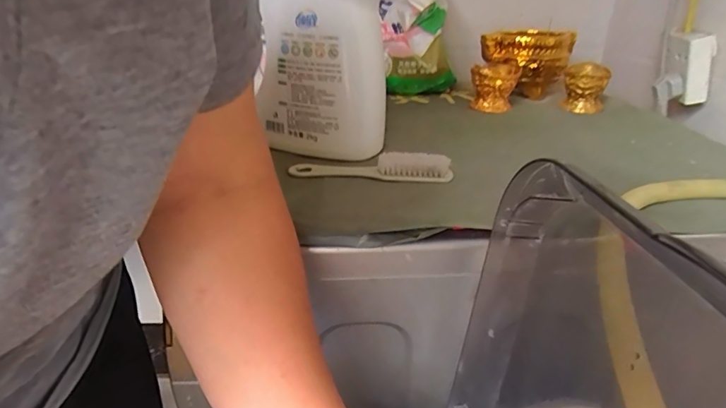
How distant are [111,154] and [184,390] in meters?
0.291

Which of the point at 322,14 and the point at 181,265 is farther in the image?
the point at 322,14

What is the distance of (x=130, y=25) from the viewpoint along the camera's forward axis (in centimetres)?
14.7

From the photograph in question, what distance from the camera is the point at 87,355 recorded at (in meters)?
0.343

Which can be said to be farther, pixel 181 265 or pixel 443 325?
pixel 443 325

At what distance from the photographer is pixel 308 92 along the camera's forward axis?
1.509 feet

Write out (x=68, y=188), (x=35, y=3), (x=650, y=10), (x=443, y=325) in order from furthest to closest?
(x=650, y=10) → (x=443, y=325) → (x=68, y=188) → (x=35, y=3)

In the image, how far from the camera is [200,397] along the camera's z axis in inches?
15.31

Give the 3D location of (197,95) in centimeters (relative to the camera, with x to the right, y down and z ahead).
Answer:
(-6.0, -3.9, 16.4)

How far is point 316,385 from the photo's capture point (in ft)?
0.873

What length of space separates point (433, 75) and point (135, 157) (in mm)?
632

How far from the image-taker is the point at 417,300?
0.353 metres

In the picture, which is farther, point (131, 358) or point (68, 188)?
point (131, 358)

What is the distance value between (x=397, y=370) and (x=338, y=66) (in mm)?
289

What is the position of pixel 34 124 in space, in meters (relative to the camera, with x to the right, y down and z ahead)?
(-0.102, -0.025, 0.141)

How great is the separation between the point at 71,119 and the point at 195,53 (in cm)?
4.6

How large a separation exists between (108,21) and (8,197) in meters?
0.064

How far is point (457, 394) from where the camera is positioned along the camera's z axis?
0.350 metres

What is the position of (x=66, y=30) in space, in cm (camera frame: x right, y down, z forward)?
(-9.0, -5.2, 13.8)

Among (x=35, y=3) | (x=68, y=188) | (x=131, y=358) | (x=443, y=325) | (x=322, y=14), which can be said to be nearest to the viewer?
(x=35, y=3)

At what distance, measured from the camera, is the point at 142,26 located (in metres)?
0.148

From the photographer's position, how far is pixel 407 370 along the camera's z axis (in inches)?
14.99

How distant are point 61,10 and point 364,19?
328 millimetres
